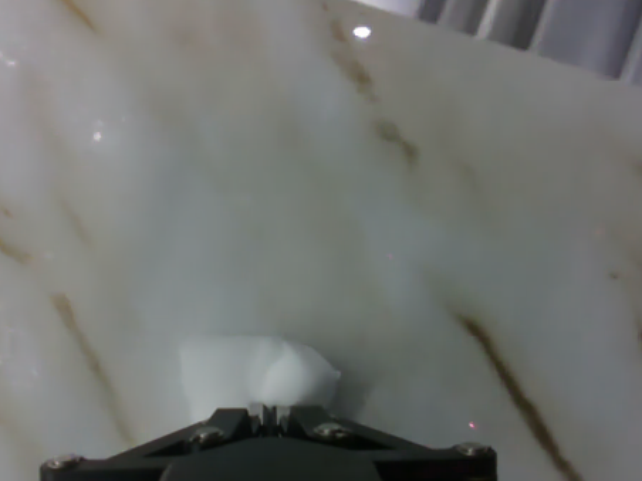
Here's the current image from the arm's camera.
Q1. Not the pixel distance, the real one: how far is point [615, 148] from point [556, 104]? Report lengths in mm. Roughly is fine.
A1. 30mm

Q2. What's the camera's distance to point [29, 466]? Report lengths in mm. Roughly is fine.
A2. 273mm

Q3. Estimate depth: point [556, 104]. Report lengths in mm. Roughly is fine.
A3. 276mm

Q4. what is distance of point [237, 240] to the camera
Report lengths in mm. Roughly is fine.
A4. 275mm

